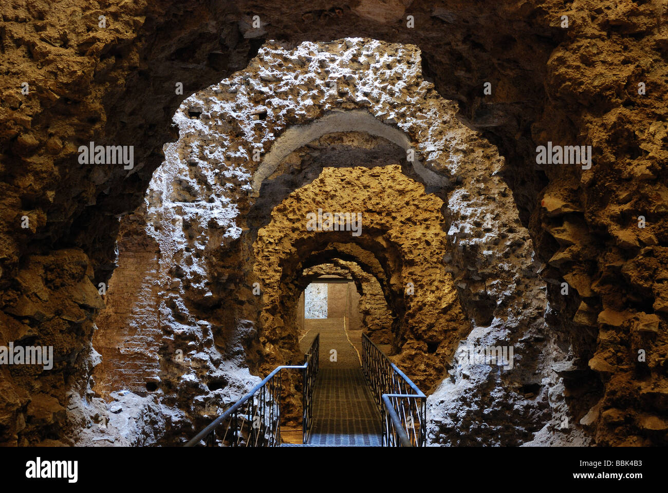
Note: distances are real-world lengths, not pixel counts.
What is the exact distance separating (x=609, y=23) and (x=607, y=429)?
219 centimetres

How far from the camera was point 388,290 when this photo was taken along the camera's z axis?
12523mm

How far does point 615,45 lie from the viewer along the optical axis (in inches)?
113

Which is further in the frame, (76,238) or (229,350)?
(229,350)

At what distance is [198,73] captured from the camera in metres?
3.74

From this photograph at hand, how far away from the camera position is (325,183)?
32.1ft

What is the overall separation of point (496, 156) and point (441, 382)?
3087mm

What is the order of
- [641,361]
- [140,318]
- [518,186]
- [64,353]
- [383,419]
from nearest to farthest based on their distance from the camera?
[641,361], [64,353], [518,186], [383,419], [140,318]

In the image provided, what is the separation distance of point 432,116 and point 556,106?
3788 mm

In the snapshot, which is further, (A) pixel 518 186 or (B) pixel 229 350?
(B) pixel 229 350

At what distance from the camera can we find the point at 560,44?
9.89 ft

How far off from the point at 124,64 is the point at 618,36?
111 inches

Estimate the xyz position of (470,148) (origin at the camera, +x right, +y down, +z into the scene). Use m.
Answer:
(1.77, -1.27, 6.73)

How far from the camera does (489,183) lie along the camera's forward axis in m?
6.64

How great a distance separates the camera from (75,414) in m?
3.36

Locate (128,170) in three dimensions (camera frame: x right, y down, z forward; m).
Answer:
(-1.50, -0.56, 3.81)

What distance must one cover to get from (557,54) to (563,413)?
2.45m

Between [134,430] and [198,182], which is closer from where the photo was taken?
[134,430]

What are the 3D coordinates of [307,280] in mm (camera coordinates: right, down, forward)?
(-837, 1045, 16125)

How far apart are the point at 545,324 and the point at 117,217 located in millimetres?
4690

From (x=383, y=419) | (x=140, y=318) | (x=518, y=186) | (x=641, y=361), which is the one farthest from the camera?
(x=140, y=318)

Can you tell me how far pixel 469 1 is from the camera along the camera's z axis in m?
3.24

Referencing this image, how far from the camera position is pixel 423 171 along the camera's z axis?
6.98 metres
